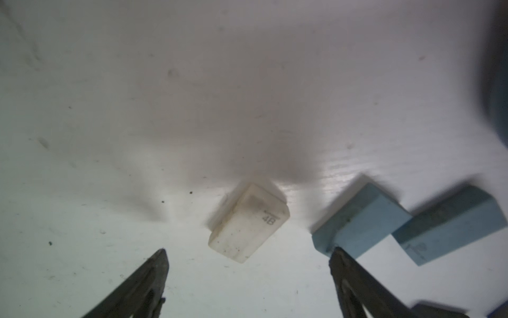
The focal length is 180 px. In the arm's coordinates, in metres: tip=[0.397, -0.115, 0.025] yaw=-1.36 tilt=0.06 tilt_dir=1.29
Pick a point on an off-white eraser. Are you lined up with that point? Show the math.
Off-white eraser: at (258, 214)
Going straight down, the gripper lands at: (251, 246)
Gap right in the picture ≈ 0.004 m
Gap up in the picture ≈ 0.022 m
Picture right, in the arm's axes = (cos(yaw), sin(yaw)) = (cos(-1.36), sin(-1.36)) = (0.209, -0.978)
Picture up, in the arm's axes = (-sin(yaw), cos(yaw)) = (0.978, 0.209)
Move = gap right * picture right + gap up * picture up = 0.004 * (0.209, -0.978) + 0.022 * (0.978, 0.209) = (0.022, 0.001) m
Target = tip + move = (0.397, -0.115) + (0.022, 0.001) = (0.419, -0.114) m
Length of the move = sqrt(0.022^2 + 0.001^2) = 0.022 m
Lined up (within 0.02 m)? 0.022 >= 0.02, so no
